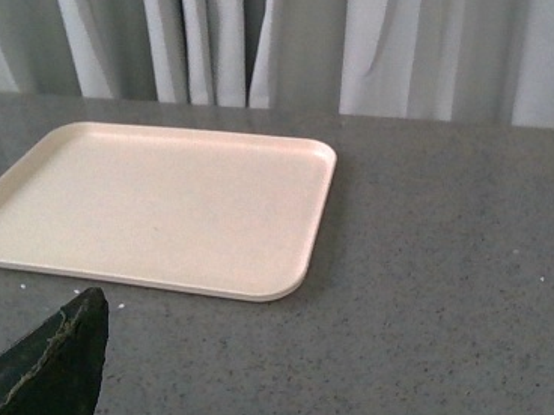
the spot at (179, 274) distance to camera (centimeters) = 47.1
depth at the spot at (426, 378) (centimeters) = 38.1
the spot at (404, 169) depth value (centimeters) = 58.6
